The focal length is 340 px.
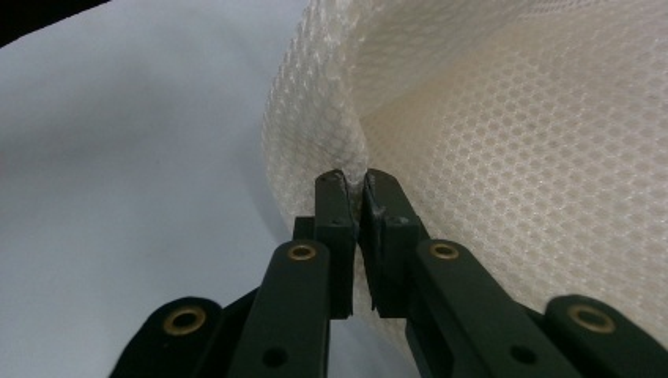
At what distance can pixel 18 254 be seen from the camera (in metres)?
0.162

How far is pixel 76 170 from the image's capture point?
0.188 meters

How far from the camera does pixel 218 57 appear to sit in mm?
231

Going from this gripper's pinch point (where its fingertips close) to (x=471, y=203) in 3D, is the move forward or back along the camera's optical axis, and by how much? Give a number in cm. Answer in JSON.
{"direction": "forward", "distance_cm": 4.8}

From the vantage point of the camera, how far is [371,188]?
96mm

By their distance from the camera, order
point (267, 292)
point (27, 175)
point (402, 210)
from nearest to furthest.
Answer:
1. point (267, 292)
2. point (402, 210)
3. point (27, 175)

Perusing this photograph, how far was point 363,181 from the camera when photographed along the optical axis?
11.1cm

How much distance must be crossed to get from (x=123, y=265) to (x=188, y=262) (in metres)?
0.030

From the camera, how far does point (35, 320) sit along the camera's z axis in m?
0.141

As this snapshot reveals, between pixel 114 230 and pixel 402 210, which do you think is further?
pixel 114 230

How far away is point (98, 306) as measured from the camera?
139 mm

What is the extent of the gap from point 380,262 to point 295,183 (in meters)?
0.067

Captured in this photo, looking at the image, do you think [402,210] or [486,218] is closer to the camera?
[402,210]

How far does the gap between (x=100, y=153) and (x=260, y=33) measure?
13.0 cm

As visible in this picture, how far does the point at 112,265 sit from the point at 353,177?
4.55 inches

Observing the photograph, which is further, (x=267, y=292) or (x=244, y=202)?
(x=244, y=202)

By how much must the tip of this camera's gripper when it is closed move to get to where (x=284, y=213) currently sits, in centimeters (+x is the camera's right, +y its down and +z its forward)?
(-3.0, 0.4, 3.7)

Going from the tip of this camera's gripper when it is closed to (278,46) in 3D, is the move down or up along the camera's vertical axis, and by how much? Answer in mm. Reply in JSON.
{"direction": "up", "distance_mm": 102}

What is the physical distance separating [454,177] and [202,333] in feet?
0.459

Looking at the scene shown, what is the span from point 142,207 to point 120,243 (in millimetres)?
19

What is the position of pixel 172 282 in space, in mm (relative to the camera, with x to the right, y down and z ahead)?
(-66, 39, 140)

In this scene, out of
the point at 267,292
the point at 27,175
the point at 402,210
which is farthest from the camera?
the point at 27,175

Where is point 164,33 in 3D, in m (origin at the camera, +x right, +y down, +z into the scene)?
(-0.128, -0.117, 0.258)

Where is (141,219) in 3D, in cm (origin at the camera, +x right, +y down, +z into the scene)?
(-9.1, 1.5, 16.1)

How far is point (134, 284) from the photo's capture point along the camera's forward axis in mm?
142

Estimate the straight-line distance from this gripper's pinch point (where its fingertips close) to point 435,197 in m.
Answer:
0.067

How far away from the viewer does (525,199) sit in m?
0.153
